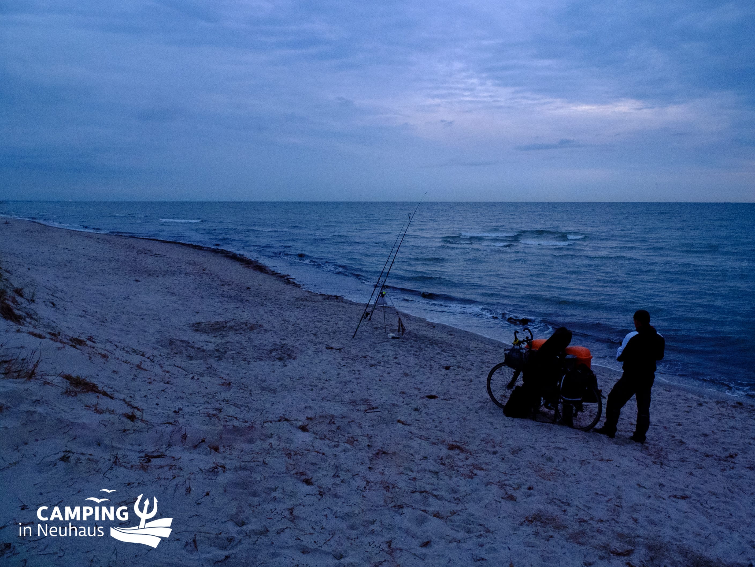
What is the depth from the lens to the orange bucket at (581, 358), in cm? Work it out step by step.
Opposite edges: (565, 348), (592, 357)
Real size across the line of sight ≈ 37.8 cm
Size in the image = √((592 - 565)² + (357 - 348)²) = 28 px
Focal length ≈ 420 px
Distance from the camera = focal length · real size / size in the image = 420 · 37.8 / 28 = 567.0 cm
